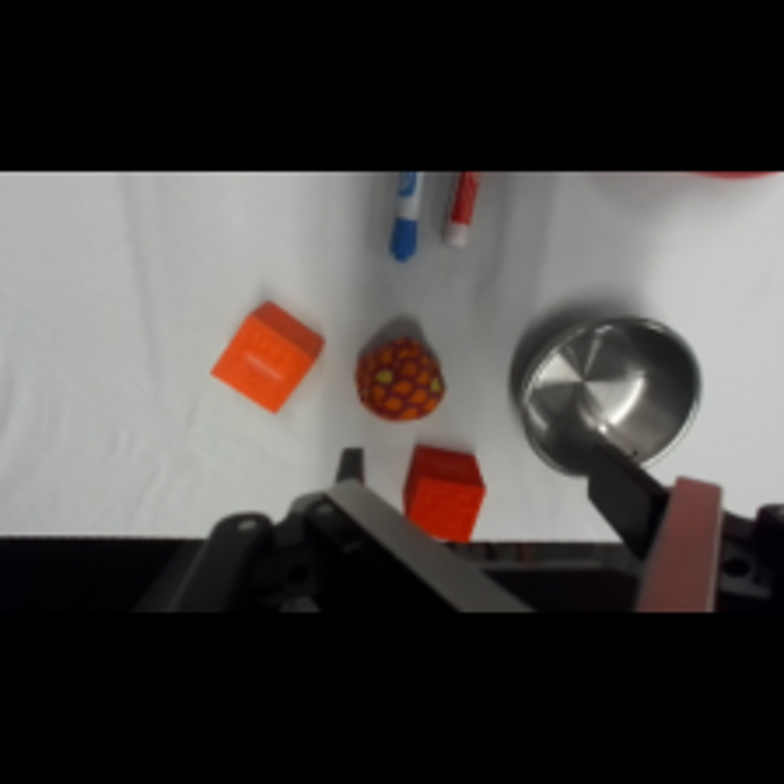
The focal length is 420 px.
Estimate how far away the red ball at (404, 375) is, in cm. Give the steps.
Actual size ~ 6.4 cm
Edge pixels: (359, 398), (434, 361)
Size in the image = sqrt((434 - 359)**2 + (398 - 361)**2) = 84 px
Distance = focal length * actual size / size in the image = 420 * 6.4 / 84 = 32.0 cm
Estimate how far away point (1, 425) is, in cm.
37.4
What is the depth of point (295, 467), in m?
0.396
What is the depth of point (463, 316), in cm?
34.7
